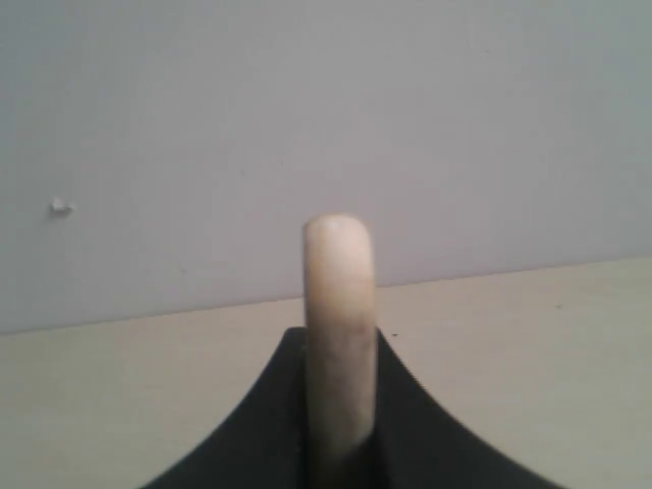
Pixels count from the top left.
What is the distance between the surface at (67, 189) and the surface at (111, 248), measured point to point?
The estimated distance from the surface at (111, 248) to the surface at (67, 189) is 6.2 cm.

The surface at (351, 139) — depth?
The surface at (351, 139) has a depth from the camera of 36.6 cm.

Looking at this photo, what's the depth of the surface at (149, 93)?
Along the camera's viewing axis, the surface at (149, 93) is 37.4 cm out.

